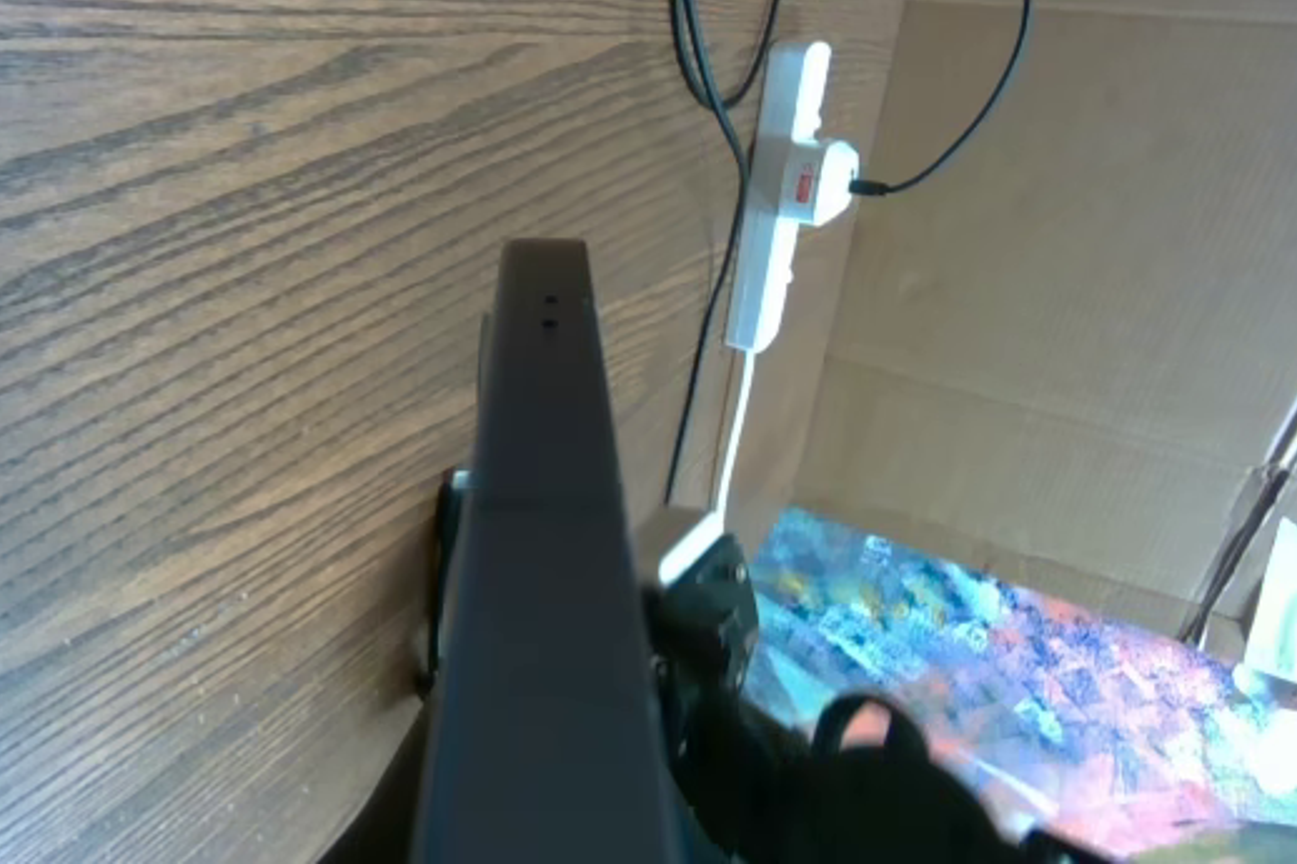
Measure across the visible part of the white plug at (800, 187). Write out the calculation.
Real size ≈ 19.6 cm
Opposite edges: (778, 331), (824, 44)
Apparent size = √((824 − 778)² + (331 − 44)²) = 291 px
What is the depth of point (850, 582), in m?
1.071
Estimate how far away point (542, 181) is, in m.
0.318
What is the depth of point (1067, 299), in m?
0.805
